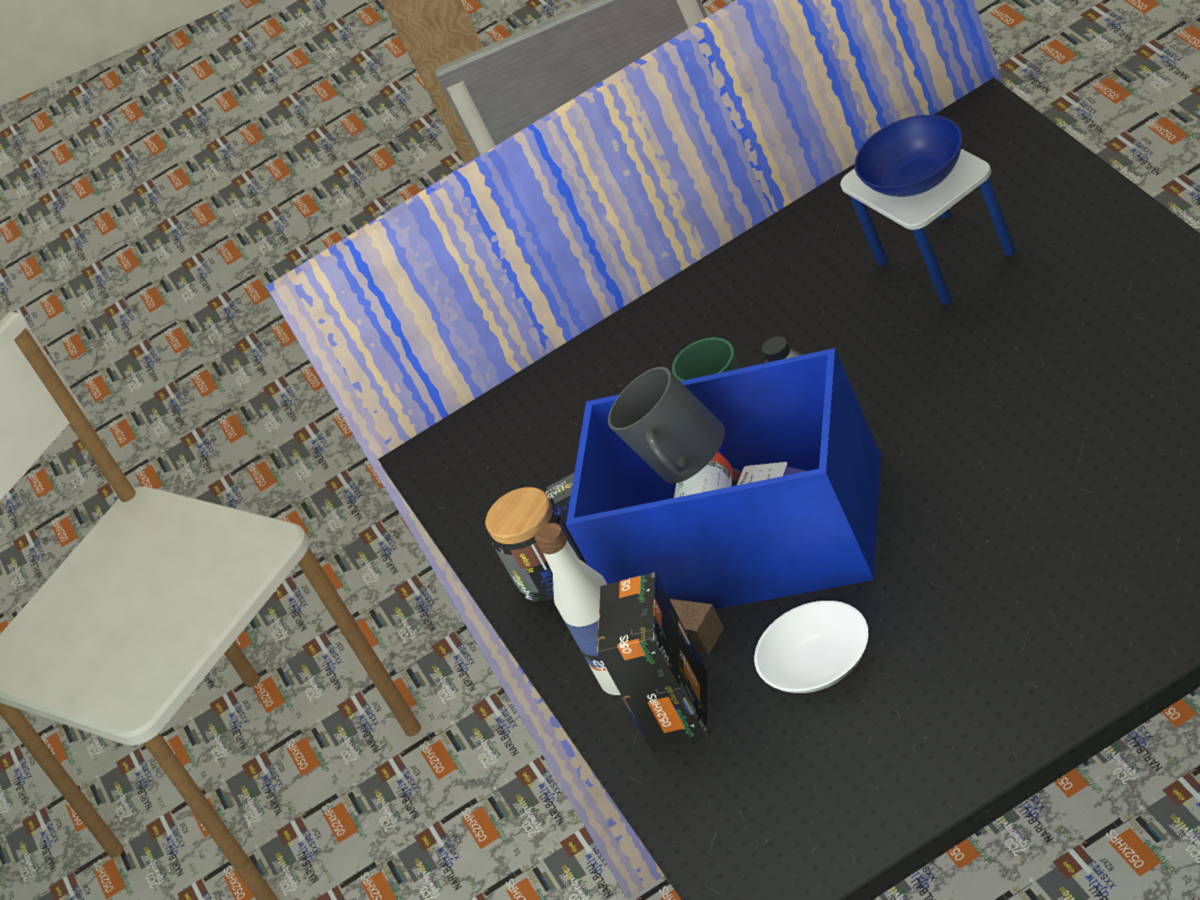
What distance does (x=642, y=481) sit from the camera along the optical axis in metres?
3.355

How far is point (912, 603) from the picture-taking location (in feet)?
10.183

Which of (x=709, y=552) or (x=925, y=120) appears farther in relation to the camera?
(x=925, y=120)

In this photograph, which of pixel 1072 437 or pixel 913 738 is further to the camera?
pixel 1072 437

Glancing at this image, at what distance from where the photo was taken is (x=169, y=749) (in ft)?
13.873

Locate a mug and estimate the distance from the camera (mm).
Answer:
(666, 425), 3154 mm

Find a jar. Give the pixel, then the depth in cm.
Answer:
(519, 542), 326.3 cm

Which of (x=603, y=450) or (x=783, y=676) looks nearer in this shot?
(x=783, y=676)

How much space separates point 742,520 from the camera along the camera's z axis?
3110 mm

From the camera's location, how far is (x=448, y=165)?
5831mm

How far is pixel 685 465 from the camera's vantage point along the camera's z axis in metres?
3.163

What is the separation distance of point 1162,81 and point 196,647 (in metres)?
2.075

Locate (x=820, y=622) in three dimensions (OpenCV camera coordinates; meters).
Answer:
(0.240, 0.188, 3.118)

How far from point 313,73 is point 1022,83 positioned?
1738 millimetres

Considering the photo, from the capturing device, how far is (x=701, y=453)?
317.8 centimetres

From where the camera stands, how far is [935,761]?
2929 mm

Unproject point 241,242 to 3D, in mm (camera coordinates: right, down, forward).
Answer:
(-741, -429, 5914)

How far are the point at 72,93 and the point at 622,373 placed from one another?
3.394 m

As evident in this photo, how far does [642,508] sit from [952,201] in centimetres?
57.0
